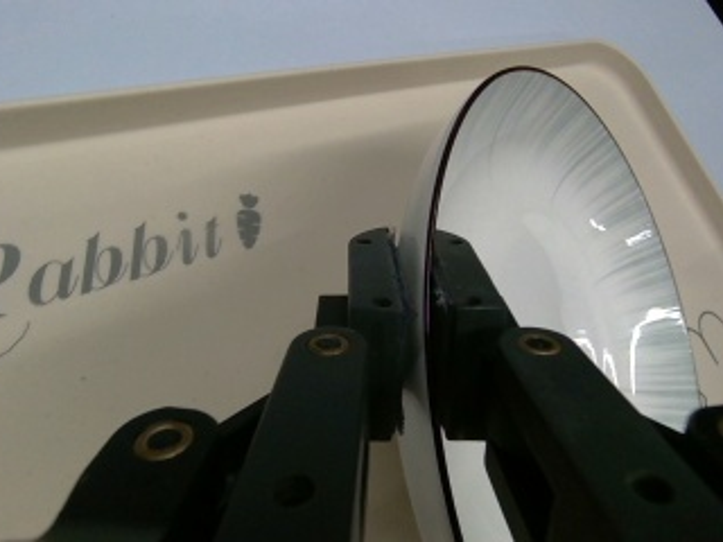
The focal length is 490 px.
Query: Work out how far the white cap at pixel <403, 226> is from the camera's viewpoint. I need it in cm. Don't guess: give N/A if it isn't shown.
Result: N/A
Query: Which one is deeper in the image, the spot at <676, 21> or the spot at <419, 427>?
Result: spot at <676, 21>
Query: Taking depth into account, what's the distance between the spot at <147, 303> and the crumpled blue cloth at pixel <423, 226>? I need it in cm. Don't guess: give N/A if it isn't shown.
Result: N/A
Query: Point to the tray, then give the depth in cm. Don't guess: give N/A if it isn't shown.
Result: <120, 145>, 16.0 cm
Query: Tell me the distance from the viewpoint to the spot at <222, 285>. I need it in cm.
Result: 15.7
